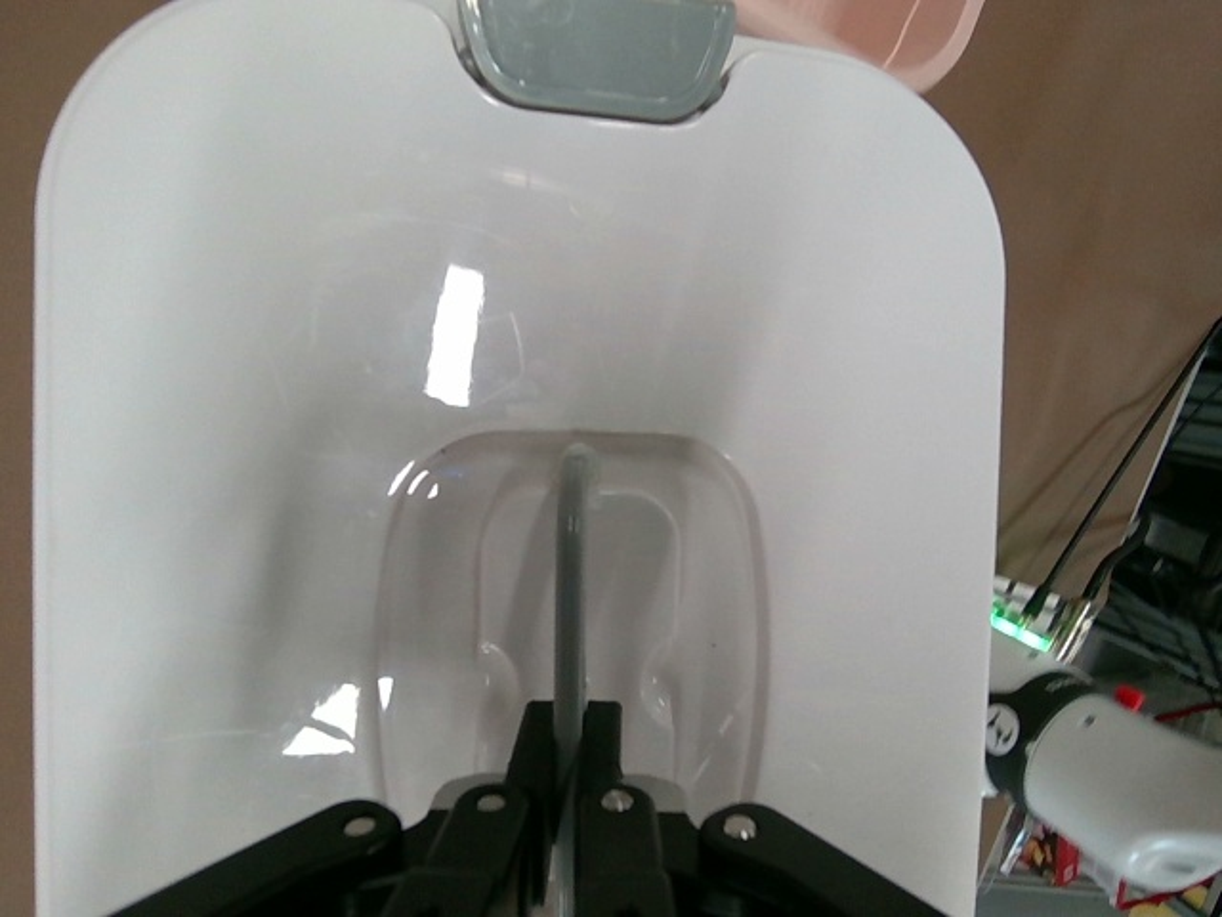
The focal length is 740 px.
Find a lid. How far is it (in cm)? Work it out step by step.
Pixel: (212, 478)
Edges: (35, 458), (997, 458)
Size in pixels = 997 - 35 = 962 px
Real size ≈ 22.7 cm
Distance = focal length · real size / size in pixels = 740 · 22.7 / 962 = 17.5 cm
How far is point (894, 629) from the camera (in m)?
0.202
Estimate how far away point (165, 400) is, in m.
0.164
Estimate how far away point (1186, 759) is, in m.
0.488
